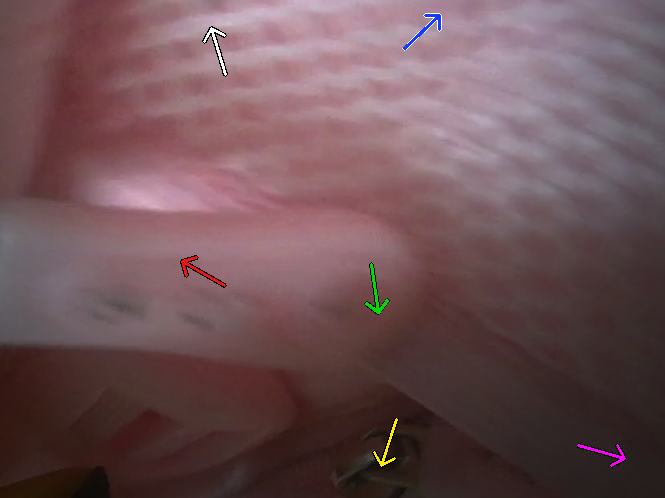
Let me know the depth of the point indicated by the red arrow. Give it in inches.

2.5in

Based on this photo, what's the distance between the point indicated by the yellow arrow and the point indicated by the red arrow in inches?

1.7in

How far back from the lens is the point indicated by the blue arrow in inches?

2.6in

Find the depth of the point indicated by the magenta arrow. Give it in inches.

2.6in

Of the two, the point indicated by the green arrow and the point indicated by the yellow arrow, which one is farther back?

the point indicated by the yellow arrow

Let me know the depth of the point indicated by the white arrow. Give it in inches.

2.6in

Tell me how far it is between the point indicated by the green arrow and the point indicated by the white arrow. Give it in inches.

1.3in

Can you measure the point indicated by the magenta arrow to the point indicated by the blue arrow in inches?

1.9in

